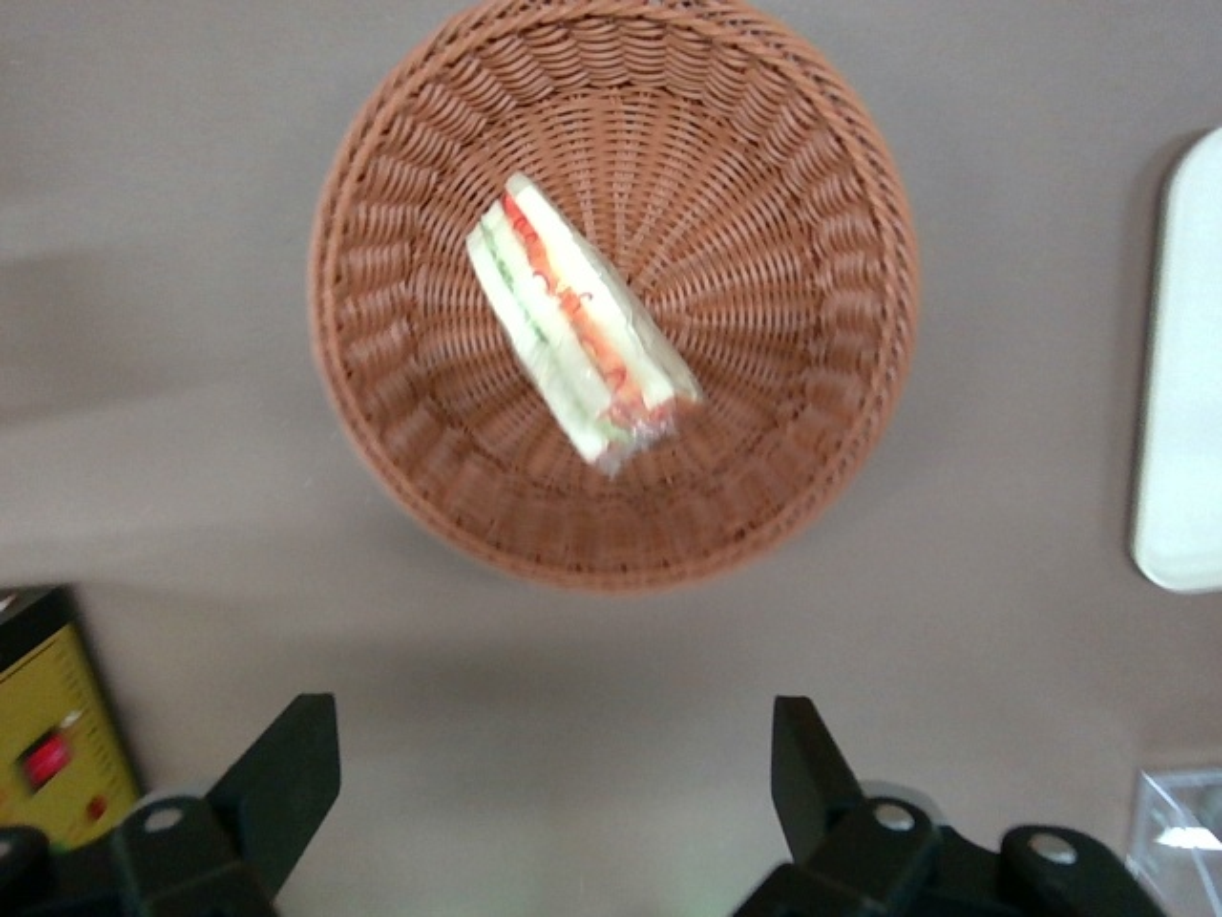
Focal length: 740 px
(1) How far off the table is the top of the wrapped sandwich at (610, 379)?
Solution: 13.1 cm
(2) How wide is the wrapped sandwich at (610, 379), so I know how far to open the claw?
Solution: 5.6 cm
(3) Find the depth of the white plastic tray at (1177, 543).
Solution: 45.1 cm
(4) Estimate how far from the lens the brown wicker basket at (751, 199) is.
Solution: 37.6 cm
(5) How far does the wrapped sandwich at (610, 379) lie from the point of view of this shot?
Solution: 30.0 cm
